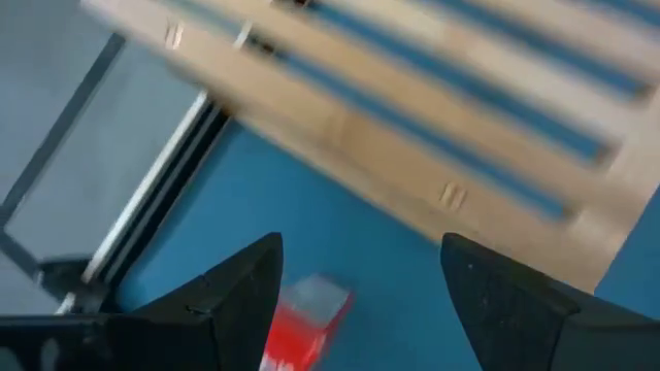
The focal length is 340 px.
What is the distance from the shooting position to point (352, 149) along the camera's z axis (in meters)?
0.13

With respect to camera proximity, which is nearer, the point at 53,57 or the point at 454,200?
the point at 454,200

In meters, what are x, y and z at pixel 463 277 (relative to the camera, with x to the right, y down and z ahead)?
(0.036, 0.024, 0.091)

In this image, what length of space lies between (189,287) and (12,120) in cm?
192.2

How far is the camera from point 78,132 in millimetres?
1346

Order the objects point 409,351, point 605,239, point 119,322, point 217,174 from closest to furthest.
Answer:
point 119,322, point 605,239, point 409,351, point 217,174

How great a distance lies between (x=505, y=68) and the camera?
12.5 centimetres

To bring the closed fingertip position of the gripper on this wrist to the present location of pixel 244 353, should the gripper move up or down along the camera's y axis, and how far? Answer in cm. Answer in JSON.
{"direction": "down", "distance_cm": 1.8}

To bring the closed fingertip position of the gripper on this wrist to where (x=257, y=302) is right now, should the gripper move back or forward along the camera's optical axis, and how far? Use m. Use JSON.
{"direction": "back", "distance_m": 0.028}

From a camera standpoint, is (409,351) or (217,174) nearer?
(409,351)

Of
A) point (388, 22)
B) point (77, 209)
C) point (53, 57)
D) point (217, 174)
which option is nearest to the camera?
point (388, 22)

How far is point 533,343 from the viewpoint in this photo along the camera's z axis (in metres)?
0.06

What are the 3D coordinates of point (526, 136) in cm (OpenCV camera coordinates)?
(7.1, -1.9, 12.1)

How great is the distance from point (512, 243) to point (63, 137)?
1.72m

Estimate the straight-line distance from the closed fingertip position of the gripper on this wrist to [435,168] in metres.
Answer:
0.04

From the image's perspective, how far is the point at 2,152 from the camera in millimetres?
1399

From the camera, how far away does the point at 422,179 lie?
125 millimetres

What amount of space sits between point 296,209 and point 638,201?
0.767 ft

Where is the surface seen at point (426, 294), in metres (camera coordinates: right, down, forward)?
(0.077, 0.087, 0.274)

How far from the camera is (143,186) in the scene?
319 millimetres

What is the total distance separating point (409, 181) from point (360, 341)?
0.20 m

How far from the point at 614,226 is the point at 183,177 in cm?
31.9

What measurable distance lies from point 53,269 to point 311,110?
0.31 meters

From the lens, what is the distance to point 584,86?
0.394 feet

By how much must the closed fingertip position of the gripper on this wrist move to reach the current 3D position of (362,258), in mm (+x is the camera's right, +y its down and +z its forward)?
(15, 40, 177)

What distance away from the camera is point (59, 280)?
294mm

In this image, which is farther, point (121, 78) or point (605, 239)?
point (121, 78)
